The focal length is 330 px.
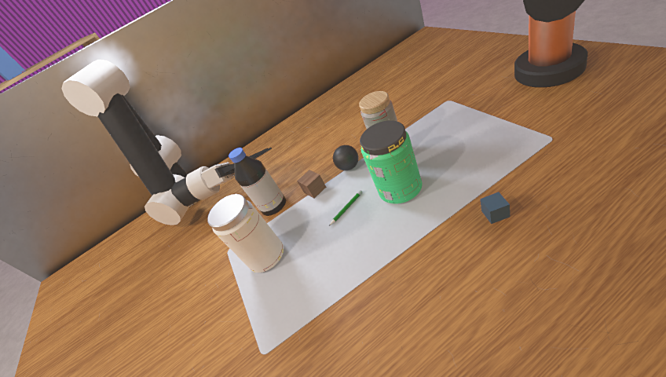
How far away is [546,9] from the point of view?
0.594 metres

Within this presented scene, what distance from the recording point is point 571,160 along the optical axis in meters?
0.538

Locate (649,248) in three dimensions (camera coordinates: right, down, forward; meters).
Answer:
(0.390, 0.074, 0.407)

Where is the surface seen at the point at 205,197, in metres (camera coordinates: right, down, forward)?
(-0.299, 0.021, 0.770)

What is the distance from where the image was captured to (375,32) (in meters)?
1.078

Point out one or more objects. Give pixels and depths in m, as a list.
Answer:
- bottle [257, 183]: 0.668 m
- ball [345, 158]: 0.694 m
- pen [346, 206]: 0.644 m
- block [495, 207]: 0.493 m

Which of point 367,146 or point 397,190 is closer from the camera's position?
point 367,146

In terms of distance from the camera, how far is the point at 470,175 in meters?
0.593

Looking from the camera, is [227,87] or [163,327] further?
[227,87]

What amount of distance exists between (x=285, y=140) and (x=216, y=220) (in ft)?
1.473

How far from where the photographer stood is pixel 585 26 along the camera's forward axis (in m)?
2.121

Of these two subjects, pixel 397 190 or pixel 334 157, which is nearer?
pixel 397 190

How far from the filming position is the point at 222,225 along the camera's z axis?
0.525m

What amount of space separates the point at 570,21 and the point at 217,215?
0.736 meters

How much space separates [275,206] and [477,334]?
45.4 centimetres

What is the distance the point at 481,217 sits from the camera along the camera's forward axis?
525 mm

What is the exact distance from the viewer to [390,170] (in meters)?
0.548

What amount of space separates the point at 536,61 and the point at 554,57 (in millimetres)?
34
